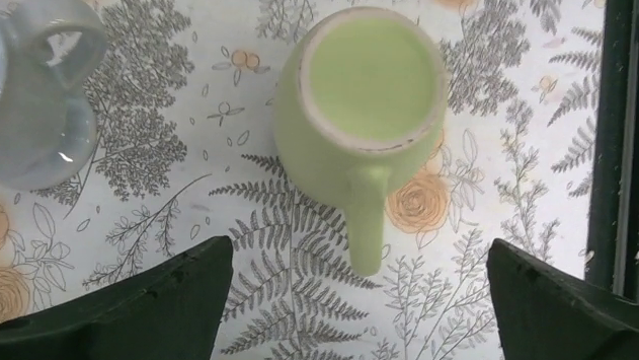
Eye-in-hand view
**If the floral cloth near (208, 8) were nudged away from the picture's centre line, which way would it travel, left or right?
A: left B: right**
A

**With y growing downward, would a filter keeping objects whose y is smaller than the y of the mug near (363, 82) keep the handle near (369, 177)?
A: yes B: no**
B

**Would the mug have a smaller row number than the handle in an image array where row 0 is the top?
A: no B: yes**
B

